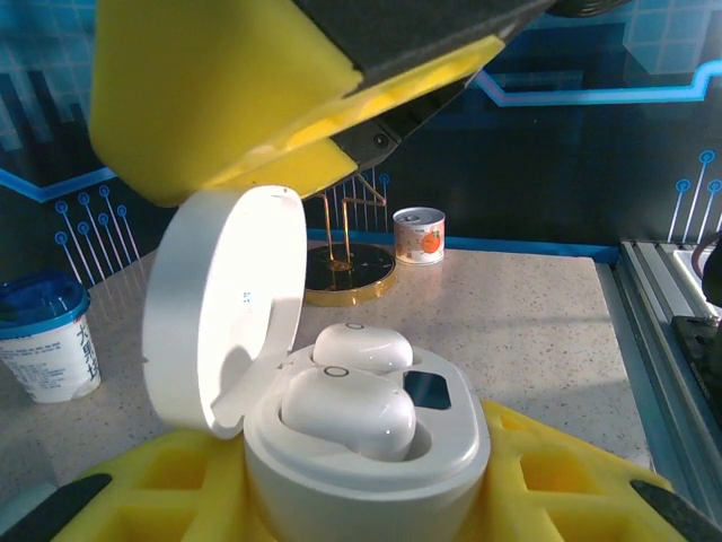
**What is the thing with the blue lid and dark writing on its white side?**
A small plastic tub or cup

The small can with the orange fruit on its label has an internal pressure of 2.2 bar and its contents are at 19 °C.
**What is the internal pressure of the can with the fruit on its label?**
2.2 bar

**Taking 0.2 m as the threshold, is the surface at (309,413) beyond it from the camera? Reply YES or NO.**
NO

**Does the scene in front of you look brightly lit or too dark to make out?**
Brightly lit

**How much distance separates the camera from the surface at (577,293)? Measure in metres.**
0.535

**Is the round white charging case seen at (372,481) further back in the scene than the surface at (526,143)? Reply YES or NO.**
NO

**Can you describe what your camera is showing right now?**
Yellow gripper fingers are around an open white earbud case with two earbuds in it, above a speckled worktop with a small can, a blue-lidded tub and a gold-and-black stand.

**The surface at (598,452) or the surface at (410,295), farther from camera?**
surface at (410,295)

